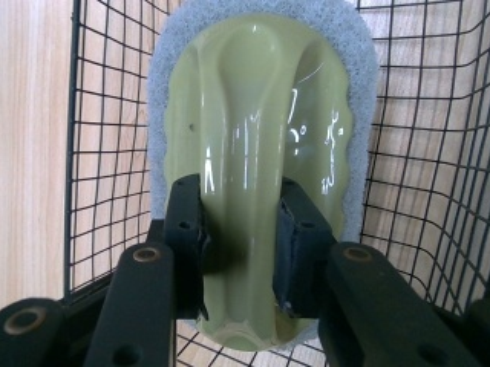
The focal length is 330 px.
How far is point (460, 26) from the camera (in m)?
0.134
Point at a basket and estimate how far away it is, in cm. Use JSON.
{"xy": [446, 152], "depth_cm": 14.5}
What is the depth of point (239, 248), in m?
0.085
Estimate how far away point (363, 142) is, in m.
0.096
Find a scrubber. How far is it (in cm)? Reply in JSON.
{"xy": [262, 80], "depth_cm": 7.8}
